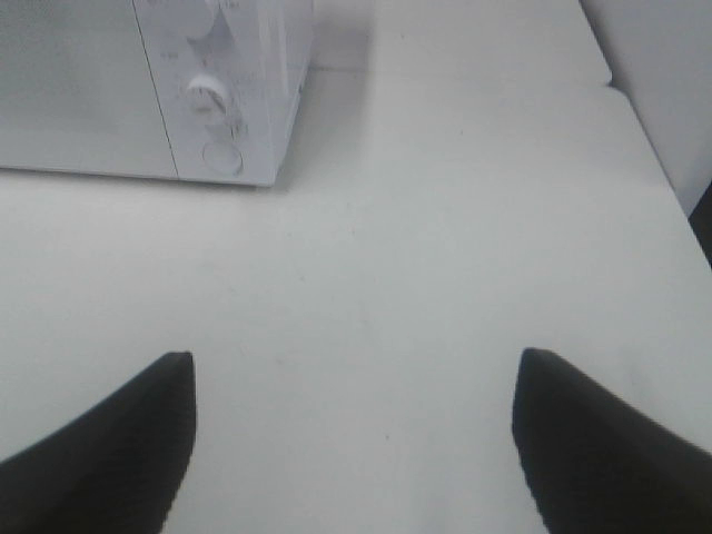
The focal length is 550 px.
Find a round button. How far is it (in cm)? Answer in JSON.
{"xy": [220, 156], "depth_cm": 51.2}
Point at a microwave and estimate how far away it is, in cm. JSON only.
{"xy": [174, 89], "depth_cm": 46.4}
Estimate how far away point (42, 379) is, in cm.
40.8
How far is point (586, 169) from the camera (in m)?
0.59
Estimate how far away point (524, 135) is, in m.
0.64
